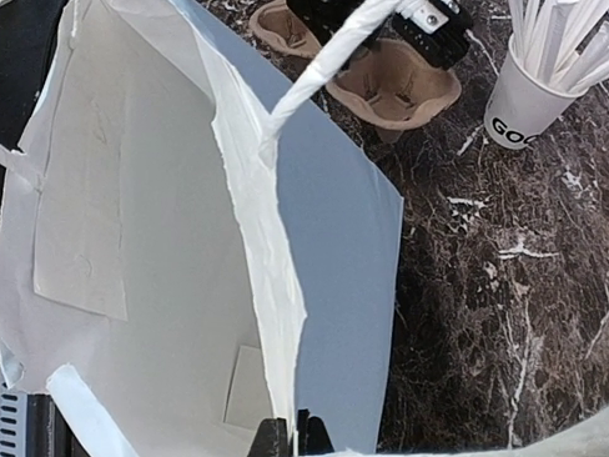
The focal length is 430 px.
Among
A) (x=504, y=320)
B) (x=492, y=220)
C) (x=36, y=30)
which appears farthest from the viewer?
(x=36, y=30)

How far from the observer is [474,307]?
1.160ft

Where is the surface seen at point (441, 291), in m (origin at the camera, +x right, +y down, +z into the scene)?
(0.120, 0.055, 0.359)

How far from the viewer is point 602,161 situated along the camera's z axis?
42.2 cm

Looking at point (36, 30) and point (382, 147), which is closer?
point (382, 147)

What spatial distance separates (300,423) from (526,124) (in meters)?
0.389

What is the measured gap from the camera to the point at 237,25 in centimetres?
48.0

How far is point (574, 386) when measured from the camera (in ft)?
1.065

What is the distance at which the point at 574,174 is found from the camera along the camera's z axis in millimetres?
413

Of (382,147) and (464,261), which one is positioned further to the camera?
(382,147)

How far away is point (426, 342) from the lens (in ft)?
1.119

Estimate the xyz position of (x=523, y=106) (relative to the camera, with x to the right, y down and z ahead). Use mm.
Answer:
(207, -113, 356)

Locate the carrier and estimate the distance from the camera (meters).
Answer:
[394,86], 0.396 meters

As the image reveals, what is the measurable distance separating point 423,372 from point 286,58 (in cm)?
34.3

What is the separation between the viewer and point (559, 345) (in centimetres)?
34.0

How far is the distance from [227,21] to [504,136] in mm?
353

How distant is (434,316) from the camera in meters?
0.350

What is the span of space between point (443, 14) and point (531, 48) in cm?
11.8
